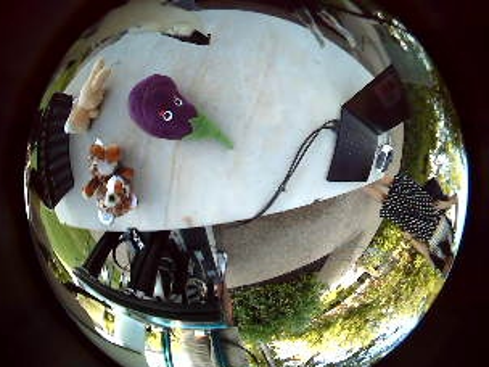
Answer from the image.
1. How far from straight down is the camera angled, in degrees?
About 26°
